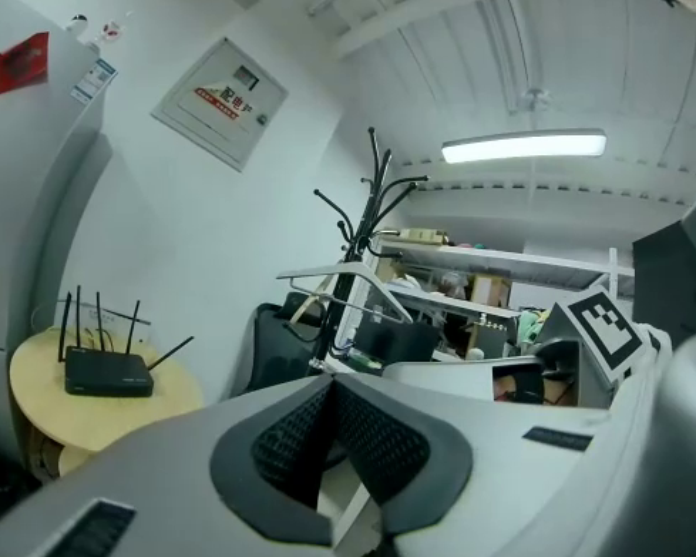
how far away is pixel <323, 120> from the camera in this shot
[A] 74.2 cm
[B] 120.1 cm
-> B
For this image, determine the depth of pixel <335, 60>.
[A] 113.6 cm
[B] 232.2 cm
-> A
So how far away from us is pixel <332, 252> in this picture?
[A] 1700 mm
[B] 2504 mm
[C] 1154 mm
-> A
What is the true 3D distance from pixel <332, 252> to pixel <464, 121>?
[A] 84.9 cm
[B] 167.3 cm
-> B
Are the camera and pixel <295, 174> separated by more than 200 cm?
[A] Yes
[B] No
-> B
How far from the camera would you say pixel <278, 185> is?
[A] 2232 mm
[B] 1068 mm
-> B
